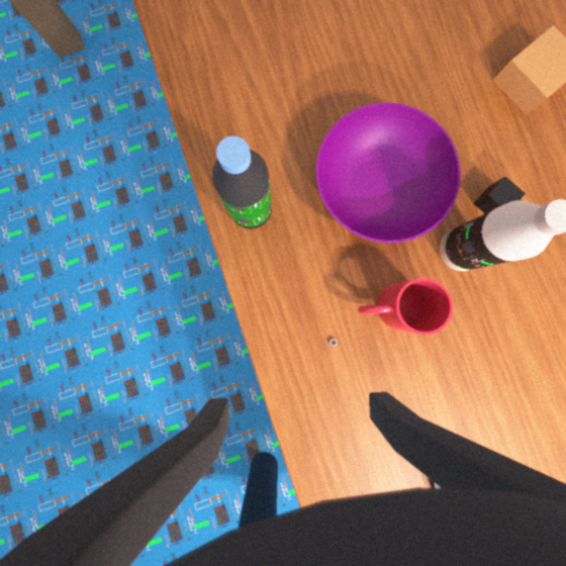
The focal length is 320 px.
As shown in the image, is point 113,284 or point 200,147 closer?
point 200,147

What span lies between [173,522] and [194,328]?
61.8 cm

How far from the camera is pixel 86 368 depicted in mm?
1080

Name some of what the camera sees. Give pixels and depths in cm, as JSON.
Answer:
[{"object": "block", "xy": [498, 195], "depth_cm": 42.7}, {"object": "bowl", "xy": [388, 172], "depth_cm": 46.1}, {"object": "bottle", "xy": [243, 183], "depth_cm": 32.2}, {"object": "mug", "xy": [415, 306], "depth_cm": 44.6}, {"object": "box", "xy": [536, 71], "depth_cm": 43.5}]

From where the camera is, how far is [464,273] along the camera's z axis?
45.4 cm

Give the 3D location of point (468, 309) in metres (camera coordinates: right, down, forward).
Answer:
(0.257, 0.037, 0.450)

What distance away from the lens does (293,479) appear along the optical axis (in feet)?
1.416

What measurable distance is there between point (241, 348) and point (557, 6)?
3.386 ft

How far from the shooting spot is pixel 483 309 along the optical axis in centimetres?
45.0

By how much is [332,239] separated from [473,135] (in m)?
0.256

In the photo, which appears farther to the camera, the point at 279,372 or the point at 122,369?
the point at 122,369

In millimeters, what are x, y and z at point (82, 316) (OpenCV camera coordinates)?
(-677, 114, 1093)

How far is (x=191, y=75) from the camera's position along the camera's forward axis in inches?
18.74

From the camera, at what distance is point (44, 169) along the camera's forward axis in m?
1.133

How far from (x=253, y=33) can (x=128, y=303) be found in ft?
2.936

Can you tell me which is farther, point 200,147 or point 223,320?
point 223,320

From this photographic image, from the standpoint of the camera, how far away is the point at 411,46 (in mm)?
480

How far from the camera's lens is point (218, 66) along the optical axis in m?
0.477
